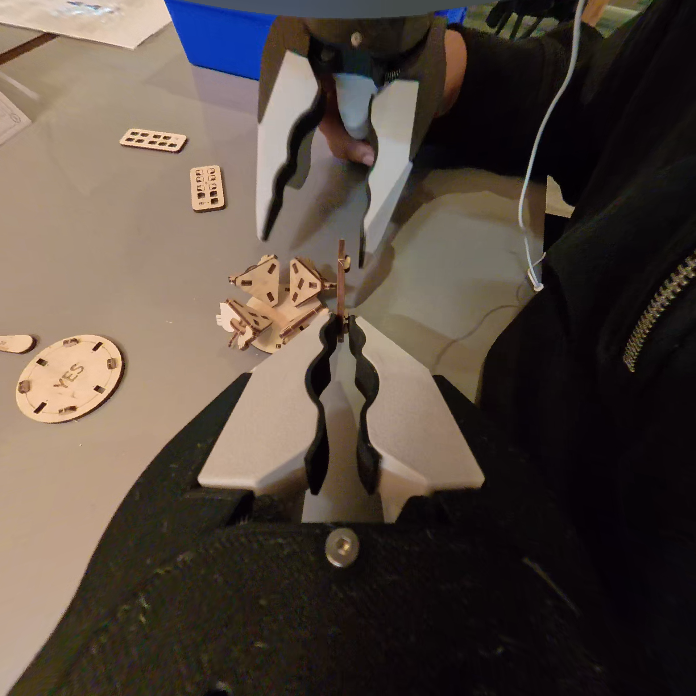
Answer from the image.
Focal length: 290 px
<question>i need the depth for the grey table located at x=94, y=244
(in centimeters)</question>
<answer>It's 21.3 cm away.</answer>
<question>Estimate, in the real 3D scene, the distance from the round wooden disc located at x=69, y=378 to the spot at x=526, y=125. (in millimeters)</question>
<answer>Somewhere around 385 mm.</answer>
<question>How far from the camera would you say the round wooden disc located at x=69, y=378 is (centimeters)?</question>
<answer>It's about 16.6 cm away.</answer>
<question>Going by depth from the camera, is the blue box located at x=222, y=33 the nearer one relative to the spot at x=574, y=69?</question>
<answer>No</answer>
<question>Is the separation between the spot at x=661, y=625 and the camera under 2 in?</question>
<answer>No</answer>
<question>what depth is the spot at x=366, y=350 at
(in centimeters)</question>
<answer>10.7 cm.</answer>
